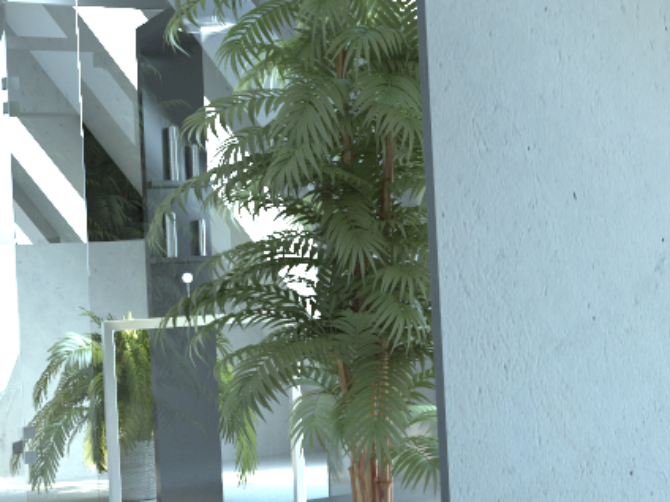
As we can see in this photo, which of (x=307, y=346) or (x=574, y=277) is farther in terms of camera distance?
(x=574, y=277)

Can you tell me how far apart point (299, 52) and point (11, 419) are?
0.74 m

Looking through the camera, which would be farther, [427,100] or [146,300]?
[427,100]

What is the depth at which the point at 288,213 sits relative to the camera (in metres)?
2.29

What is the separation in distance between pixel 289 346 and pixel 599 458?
635 millimetres

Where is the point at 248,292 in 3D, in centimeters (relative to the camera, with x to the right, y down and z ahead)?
(-14, 7, 226)

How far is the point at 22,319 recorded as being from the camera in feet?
6.93

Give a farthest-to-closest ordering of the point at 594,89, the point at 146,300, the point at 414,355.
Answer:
the point at 594,89 → the point at 414,355 → the point at 146,300

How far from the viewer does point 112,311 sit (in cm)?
217

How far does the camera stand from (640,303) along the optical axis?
2561mm

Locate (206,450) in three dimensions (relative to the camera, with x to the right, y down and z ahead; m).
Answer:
(-0.20, 0.31, 2.22)

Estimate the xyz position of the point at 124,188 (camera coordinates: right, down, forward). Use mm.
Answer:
(-320, -95, 2184)

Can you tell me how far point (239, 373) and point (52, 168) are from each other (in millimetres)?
430

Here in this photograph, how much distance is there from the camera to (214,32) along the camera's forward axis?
225 cm

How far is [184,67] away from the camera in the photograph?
2.23 metres

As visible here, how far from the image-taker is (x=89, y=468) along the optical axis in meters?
2.14

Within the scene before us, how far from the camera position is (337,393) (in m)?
2.32

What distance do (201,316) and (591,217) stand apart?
0.76 meters

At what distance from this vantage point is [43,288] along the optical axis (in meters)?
2.13

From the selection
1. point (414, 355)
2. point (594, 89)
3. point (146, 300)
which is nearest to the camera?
point (146, 300)

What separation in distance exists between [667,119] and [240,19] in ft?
2.80

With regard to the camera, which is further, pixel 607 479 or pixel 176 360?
pixel 607 479

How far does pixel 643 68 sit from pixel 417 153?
506 millimetres
